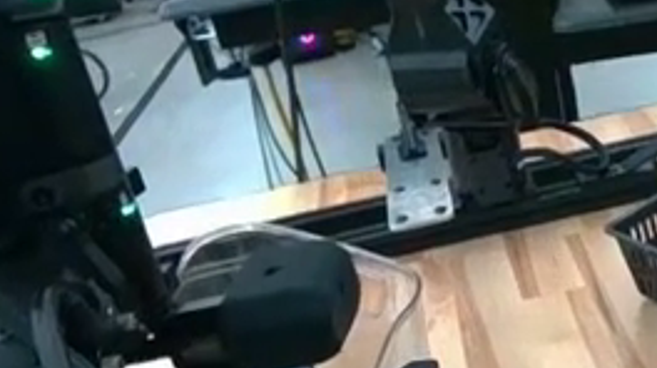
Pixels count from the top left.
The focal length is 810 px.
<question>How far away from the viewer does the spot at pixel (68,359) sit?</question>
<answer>Around 26.6 centimetres.</answer>
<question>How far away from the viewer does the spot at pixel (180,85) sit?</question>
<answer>Around 452.7 centimetres.</answer>
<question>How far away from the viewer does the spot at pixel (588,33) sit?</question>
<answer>Around 83.2 centimetres.</answer>
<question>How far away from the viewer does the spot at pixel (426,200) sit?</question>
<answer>Around 63.1 centimetres.</answer>
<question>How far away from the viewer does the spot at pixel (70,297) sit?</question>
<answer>Around 28.3 centimetres.</answer>
